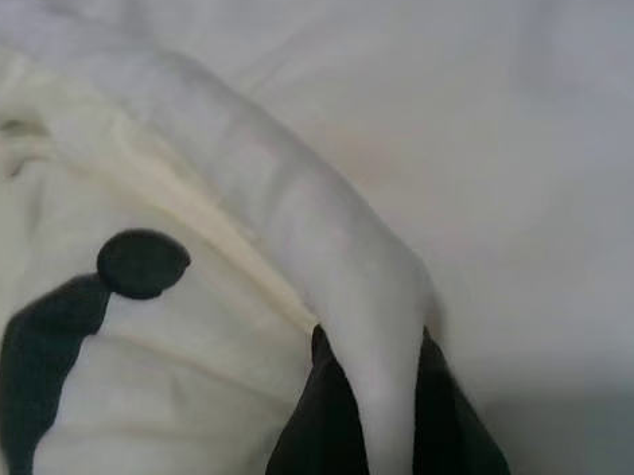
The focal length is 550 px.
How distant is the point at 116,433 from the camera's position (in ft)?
0.27

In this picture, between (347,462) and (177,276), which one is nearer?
(347,462)

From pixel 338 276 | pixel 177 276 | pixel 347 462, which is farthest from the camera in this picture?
pixel 177 276

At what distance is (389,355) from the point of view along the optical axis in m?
0.07

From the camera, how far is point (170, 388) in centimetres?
9.0

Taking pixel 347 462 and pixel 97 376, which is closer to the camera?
pixel 347 462

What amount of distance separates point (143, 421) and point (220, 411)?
0.039 ft

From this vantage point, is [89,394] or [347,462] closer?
[347,462]

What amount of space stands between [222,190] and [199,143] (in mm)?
13

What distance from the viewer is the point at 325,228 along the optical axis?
0.09 meters

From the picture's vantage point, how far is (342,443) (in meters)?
0.06

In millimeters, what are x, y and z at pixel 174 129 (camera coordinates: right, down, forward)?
(-30, -22, 115)

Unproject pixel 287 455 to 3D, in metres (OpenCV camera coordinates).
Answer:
(-0.004, 0.026, 0.063)

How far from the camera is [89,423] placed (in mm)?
86

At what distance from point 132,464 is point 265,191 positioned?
0.164ft

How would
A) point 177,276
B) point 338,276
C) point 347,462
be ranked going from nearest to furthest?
1. point 347,462
2. point 338,276
3. point 177,276

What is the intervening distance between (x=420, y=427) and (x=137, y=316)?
6.0 cm

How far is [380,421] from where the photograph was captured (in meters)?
0.07

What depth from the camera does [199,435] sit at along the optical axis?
8.3cm

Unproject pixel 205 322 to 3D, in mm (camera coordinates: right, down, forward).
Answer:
(-20, 16, 100)

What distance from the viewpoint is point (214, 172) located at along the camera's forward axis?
4.22 inches
